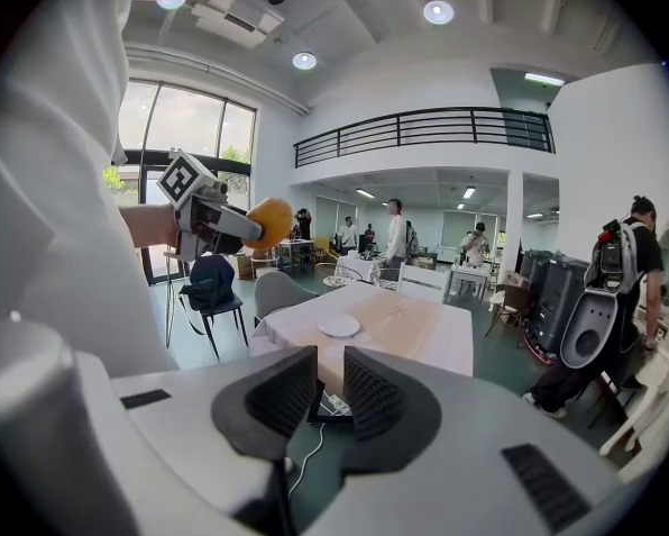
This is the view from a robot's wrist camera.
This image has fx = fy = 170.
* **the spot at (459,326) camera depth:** 0.60 meters
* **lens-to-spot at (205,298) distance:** 1.26 meters
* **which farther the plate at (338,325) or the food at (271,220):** The plate
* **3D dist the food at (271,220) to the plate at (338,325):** 0.48 meters
